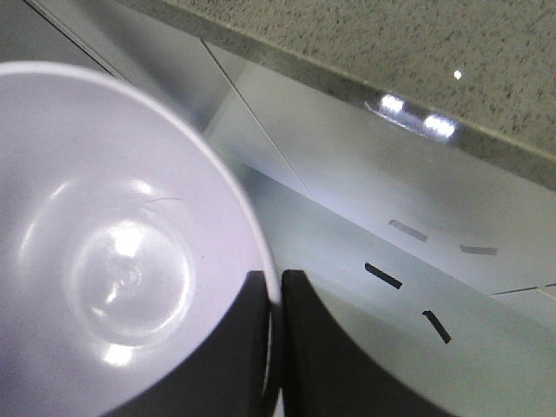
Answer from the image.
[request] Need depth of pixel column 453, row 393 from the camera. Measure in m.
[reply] Depth: 0.988 m.
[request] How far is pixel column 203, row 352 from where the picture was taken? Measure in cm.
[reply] Roughly 7.6 cm.
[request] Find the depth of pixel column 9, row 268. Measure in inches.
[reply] Somewhere near 6.0 in.
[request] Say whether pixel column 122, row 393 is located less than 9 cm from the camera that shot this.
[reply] no
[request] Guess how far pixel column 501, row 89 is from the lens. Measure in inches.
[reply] Depth: 9.4 in.
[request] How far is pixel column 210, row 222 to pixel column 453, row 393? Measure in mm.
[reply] Looks like 1046 mm.
